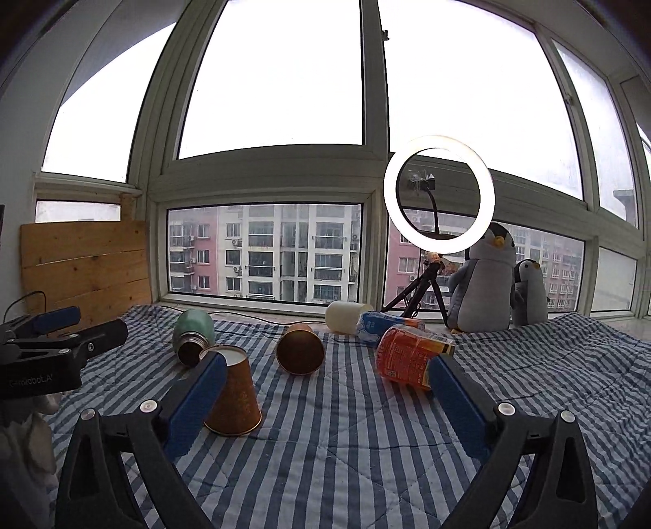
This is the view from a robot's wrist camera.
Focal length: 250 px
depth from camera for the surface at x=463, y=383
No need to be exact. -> 8 centimeters
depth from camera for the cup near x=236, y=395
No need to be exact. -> 22 centimeters
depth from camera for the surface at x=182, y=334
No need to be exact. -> 34 centimeters
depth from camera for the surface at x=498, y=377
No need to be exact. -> 33 centimeters
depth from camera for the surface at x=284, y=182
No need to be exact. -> 61 centimeters
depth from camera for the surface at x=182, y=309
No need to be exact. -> 67 centimeters
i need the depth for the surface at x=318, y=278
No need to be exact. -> 72 centimeters
